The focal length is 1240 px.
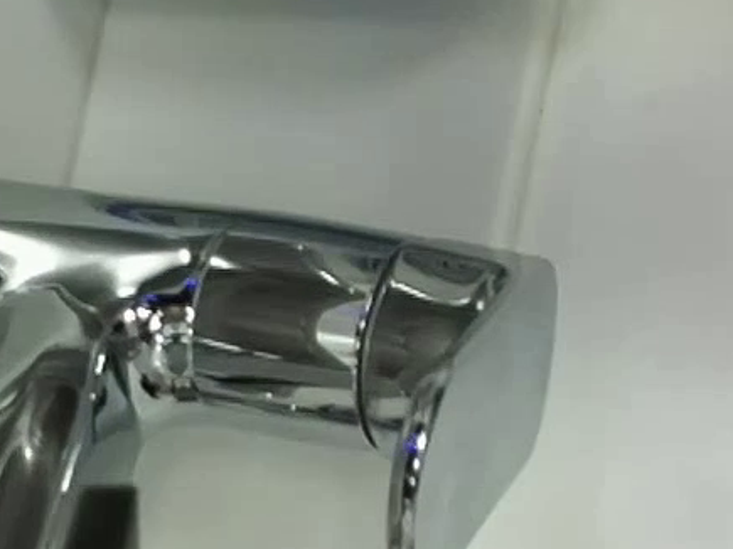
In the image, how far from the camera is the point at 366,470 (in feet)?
1.181

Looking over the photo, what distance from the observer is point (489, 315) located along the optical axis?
0.848 ft

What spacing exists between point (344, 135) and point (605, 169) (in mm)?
77

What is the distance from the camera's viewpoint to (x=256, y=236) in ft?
1.013

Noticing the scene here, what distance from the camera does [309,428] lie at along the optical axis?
0.299m

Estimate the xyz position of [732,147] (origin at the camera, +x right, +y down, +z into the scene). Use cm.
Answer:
(9.7, -3.3, 34.9)

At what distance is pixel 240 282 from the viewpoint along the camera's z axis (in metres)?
0.301

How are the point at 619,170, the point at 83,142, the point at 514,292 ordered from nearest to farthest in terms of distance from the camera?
the point at 514,292
the point at 619,170
the point at 83,142

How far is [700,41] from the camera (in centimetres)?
35.8

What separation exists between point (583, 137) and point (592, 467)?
0.094 m

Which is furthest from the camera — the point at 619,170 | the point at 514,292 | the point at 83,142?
the point at 83,142

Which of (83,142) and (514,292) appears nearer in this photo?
(514,292)

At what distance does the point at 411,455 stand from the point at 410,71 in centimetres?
18.8

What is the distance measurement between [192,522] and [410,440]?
181 millimetres

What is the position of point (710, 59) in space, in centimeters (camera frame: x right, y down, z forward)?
(9.2, -5.7, 35.6)

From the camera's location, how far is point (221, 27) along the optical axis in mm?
404

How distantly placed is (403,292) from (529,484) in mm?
91

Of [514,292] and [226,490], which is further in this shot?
[226,490]

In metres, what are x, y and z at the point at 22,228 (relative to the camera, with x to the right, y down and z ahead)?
(-0.094, -0.013, 0.333)

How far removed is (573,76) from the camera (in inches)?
14.51

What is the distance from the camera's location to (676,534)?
33.4 cm

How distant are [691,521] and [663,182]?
0.093 meters
